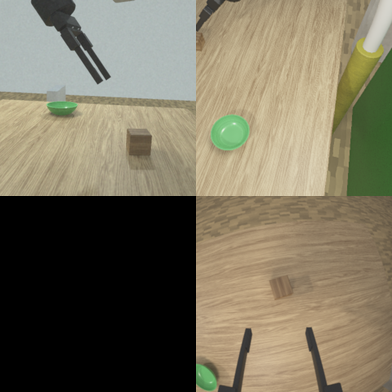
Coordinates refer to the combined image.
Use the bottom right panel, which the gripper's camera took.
Q: How far is it, along the gripper's heading, from the fingertips to the block?
(a) 11.6 cm
(b) 18.7 cm
A: (a)
